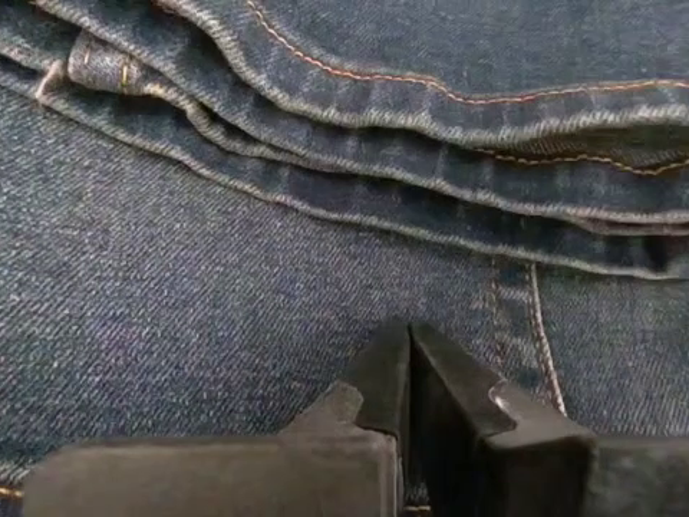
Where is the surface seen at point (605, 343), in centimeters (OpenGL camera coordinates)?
(6.5, -2.1, -11.2)

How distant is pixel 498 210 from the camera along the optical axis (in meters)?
0.114

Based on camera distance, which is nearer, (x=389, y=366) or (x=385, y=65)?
(x=389, y=366)

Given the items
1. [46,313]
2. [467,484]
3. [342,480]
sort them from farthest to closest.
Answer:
[46,313] > [467,484] > [342,480]

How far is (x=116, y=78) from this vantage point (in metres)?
0.099

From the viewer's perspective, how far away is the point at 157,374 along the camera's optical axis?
9.7 cm

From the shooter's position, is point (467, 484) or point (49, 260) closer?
point (467, 484)

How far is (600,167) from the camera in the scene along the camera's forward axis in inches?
4.24

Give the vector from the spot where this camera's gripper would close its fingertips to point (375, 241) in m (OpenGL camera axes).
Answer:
(-0.007, 0.024, -0.002)

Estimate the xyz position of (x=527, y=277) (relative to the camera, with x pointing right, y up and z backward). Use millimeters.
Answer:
(46, -5, -114)

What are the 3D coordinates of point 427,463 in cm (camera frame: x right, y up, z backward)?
(1.5, -3.8, -8.5)

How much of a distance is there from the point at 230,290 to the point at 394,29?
0.075 metres

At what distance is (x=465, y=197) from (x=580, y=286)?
4.0 cm

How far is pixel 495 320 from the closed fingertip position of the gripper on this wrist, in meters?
0.023

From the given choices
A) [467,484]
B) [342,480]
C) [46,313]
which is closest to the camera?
[342,480]

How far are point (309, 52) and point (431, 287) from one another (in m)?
0.061

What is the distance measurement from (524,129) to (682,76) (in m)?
0.046

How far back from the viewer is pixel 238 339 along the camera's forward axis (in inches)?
3.93

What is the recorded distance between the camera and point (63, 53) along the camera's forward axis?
10.3cm

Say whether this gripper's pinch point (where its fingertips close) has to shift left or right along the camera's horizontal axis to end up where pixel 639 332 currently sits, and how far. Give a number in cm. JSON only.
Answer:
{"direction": "right", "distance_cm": 6.1}

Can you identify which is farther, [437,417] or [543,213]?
[543,213]

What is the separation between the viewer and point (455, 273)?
112 millimetres

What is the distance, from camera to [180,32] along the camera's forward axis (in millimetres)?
99

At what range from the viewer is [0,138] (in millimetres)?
105

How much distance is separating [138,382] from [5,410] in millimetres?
24

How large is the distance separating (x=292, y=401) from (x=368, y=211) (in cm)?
4.6
